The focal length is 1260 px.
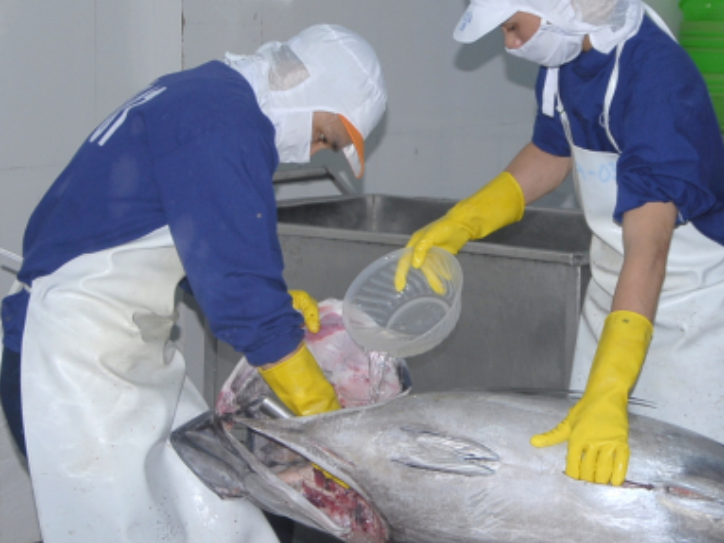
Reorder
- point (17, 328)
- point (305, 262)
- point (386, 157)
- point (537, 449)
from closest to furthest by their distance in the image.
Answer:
point (537, 449) → point (17, 328) → point (305, 262) → point (386, 157)

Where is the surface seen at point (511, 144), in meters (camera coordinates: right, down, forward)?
(0.60, -0.51, 5.04)

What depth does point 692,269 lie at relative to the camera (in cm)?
270

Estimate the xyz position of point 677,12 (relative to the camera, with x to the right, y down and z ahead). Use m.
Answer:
(1.47, -1.21, 5.79)

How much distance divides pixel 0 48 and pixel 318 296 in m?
1.13

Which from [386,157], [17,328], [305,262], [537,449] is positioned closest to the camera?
[537,449]

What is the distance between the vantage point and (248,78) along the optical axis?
244 centimetres

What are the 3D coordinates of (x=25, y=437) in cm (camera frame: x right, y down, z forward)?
(-63, 31, 245)

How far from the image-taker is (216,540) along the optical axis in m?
2.45

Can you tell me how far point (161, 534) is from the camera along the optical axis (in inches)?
94.5

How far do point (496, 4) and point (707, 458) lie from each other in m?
0.96

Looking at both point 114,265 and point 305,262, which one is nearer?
point 114,265

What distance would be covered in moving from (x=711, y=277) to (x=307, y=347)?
90 cm

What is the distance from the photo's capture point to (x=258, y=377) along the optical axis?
2500 mm

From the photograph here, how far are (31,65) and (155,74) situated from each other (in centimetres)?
39

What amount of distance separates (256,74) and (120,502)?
838 mm

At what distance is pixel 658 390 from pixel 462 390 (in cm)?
64

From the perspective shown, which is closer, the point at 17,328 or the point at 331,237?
the point at 17,328

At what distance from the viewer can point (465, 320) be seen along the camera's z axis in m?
3.34

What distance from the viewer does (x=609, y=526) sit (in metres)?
2.08

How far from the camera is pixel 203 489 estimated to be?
246 cm

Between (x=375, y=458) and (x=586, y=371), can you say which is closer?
(x=375, y=458)

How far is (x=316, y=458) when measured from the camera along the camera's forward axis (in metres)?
2.25
